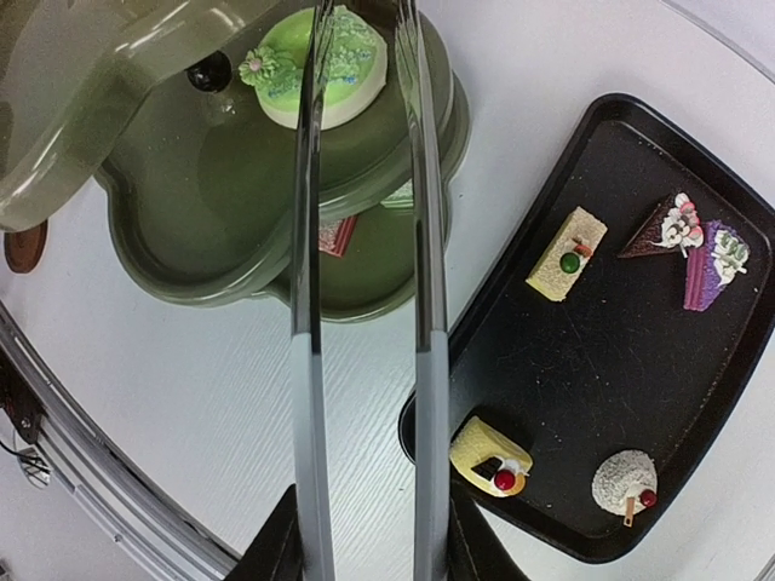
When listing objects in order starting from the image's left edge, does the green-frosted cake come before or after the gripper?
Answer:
Before
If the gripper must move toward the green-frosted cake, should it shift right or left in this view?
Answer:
Left
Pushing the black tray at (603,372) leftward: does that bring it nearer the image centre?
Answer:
Yes
